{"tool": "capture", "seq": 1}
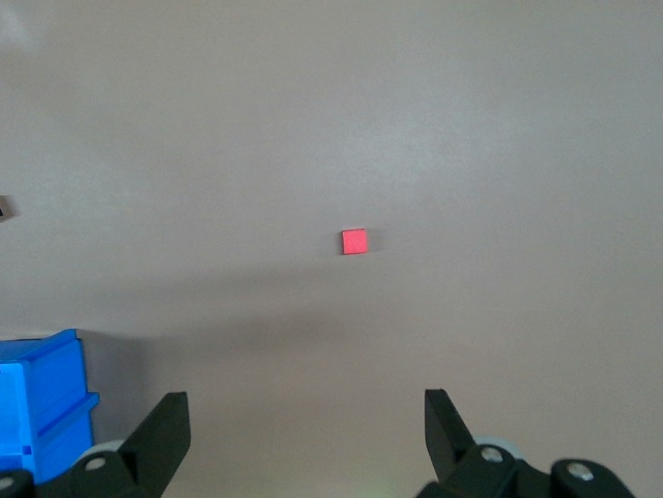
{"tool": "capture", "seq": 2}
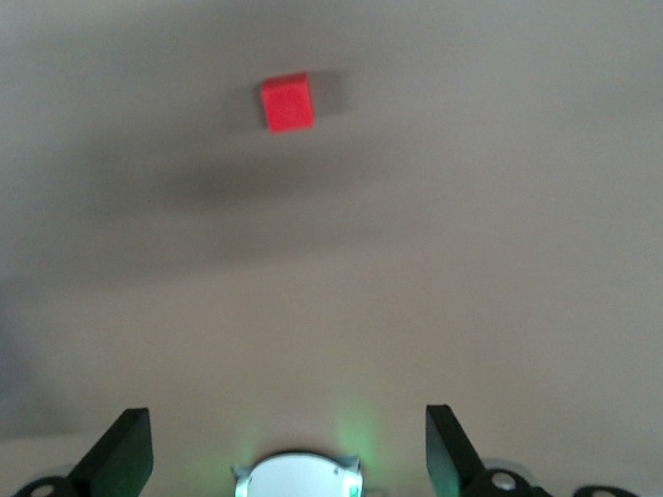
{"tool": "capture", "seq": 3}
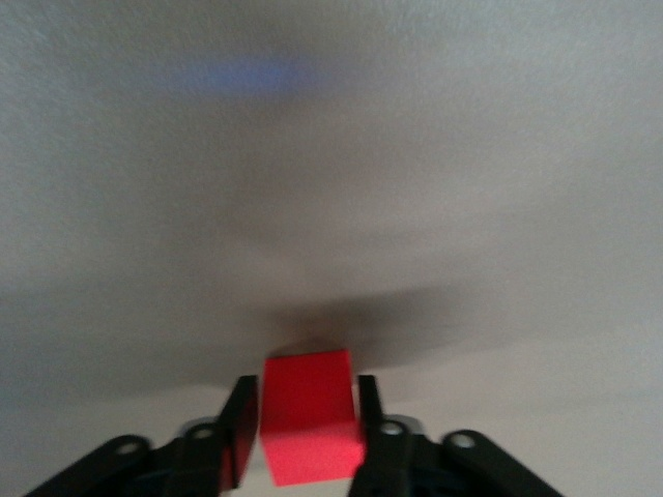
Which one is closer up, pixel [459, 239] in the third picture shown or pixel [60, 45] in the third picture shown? pixel [60, 45] in the third picture shown
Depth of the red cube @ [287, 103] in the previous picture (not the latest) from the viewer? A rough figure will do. 36 centimeters
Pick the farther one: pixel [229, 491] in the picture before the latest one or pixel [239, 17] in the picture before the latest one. pixel [229, 491] in the picture before the latest one
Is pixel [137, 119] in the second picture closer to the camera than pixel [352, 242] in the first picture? yes
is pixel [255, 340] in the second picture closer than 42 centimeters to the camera no
